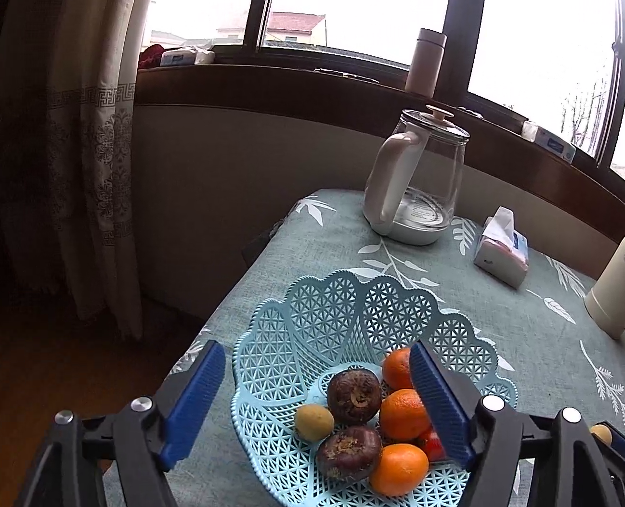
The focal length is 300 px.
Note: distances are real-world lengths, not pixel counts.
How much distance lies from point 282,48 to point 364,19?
0.237m

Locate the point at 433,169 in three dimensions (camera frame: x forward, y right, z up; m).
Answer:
(0.401, 0.179, 0.127)

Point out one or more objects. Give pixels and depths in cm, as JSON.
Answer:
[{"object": "blue basket", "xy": [313, 309], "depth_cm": 23.5}]

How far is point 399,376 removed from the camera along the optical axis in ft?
0.680

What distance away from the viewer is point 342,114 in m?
0.592

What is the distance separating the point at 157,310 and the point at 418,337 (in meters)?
1.108

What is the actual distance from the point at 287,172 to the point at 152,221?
1.634 ft

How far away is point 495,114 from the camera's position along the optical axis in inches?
23.02

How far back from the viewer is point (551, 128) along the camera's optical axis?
0.584 meters

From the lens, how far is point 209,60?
646mm

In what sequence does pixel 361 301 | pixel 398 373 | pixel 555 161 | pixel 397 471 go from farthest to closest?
1. pixel 555 161
2. pixel 361 301
3. pixel 398 373
4. pixel 397 471

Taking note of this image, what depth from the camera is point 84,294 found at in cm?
87.9

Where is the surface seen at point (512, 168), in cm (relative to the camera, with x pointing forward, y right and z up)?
(54.2, 45.3, 19.9)

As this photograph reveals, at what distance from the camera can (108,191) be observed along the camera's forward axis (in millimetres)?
662

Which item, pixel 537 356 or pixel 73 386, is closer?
pixel 537 356

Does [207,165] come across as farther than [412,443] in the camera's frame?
Yes

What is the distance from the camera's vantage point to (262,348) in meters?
0.189

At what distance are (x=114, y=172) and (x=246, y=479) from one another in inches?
31.86
